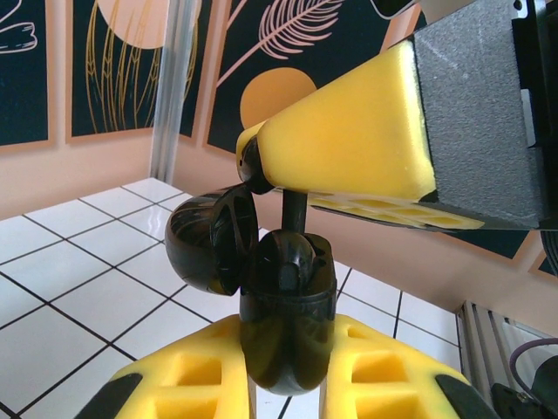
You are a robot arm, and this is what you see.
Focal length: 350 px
Distance of the point at (513, 28) from the lens, in mm? Just the number. 88
What is the distance between the point at (494, 43) and the point at (114, 340), measured point to point, in mm? Just the number. 429
Estimate the distance from the camera to the point at (321, 296). Report lengths in mm. Just the number. 66
Which is closer to the camera if you compare the point at (37, 263) and the point at (402, 179)? point at (402, 179)
